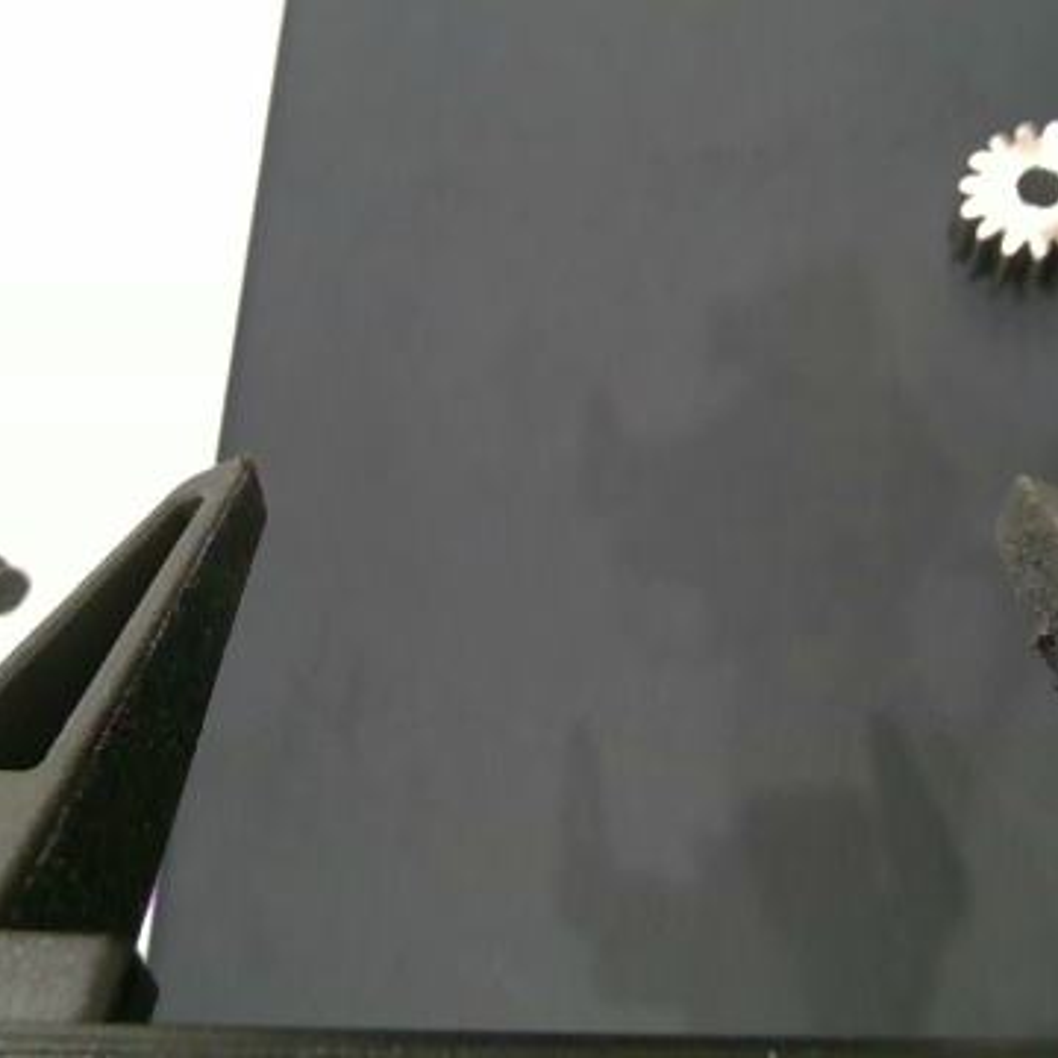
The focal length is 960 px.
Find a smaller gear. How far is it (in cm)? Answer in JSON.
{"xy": [1038, 189], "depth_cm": 32.8}
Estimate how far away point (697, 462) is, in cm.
36.1
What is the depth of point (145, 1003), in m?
0.066
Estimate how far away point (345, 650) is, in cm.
38.1
